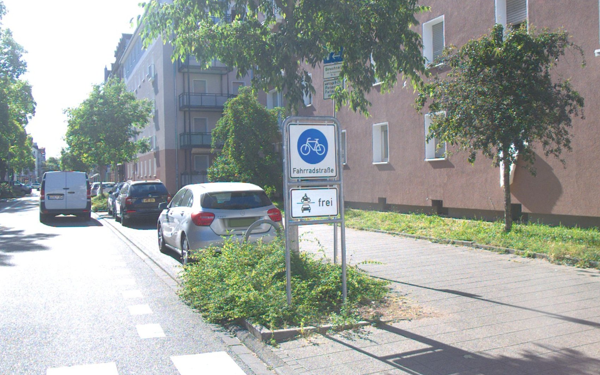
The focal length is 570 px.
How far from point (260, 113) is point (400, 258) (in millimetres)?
16832

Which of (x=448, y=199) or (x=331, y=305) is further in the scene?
(x=448, y=199)

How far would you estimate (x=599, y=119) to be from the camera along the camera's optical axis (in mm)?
12420

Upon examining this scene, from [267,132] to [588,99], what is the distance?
15365 millimetres

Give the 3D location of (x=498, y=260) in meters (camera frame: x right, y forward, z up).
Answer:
(3.30, 9.48, -1.16)

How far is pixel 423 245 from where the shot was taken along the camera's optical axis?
11611mm

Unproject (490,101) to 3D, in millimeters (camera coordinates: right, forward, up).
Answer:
(3602, 10745, 1548)

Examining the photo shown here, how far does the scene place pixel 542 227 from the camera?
40.1 feet

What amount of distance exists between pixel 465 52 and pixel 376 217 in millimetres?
8023

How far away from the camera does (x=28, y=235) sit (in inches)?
636

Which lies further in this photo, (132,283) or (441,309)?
(132,283)

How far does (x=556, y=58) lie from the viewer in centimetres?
1121

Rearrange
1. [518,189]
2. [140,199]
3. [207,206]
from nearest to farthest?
[207,206]
[518,189]
[140,199]

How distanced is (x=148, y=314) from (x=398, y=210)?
47.7 ft

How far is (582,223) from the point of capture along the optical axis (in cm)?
1308

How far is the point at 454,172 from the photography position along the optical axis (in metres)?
17.0

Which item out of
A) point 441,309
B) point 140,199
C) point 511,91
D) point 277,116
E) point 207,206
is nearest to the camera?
point 441,309

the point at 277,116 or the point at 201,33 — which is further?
the point at 277,116

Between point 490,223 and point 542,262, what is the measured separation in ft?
17.2

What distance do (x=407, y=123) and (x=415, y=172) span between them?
5.39 ft

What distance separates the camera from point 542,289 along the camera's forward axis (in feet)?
23.8

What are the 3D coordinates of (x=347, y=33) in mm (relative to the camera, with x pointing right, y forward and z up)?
(641, 7762, 2012)

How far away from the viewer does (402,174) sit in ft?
64.2
